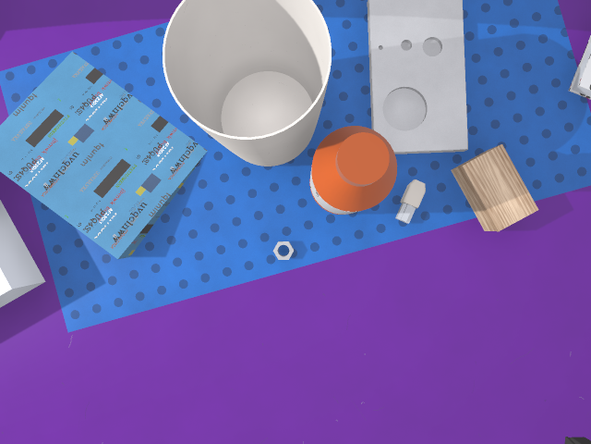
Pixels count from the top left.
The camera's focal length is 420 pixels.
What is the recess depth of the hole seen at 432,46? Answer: Roughly 0.4 cm
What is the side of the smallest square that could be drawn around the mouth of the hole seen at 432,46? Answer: Roughly 1.7 cm
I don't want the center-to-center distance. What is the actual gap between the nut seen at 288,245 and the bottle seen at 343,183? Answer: Roughly 4.2 cm
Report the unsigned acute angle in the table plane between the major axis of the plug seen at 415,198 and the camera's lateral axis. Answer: Roughly 66°
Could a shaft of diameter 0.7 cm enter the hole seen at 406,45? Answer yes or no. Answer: Yes
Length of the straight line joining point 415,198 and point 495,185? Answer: Roughly 6.5 cm
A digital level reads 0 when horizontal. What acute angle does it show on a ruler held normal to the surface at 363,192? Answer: Roughly 30°
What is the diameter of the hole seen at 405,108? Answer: Roughly 3.9 cm
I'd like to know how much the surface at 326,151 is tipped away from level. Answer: Roughly 60°
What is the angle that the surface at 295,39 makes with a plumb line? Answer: Roughly 2°
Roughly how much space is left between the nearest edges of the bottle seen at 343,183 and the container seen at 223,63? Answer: Roughly 1.2 cm
